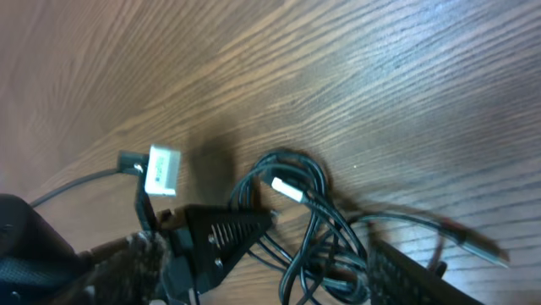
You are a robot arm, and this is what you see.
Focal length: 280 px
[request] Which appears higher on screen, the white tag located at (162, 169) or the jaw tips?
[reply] The white tag located at (162, 169)
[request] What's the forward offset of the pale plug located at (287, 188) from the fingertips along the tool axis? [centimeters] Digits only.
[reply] 13.4
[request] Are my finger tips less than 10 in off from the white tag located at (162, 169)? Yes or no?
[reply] Yes
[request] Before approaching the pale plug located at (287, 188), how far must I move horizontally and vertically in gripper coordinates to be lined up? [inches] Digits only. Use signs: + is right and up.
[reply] (+0.6, -2.3)
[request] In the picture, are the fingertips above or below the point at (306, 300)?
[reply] Above
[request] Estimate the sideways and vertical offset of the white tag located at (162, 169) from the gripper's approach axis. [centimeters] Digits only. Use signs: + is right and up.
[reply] (-8.3, -3.2)
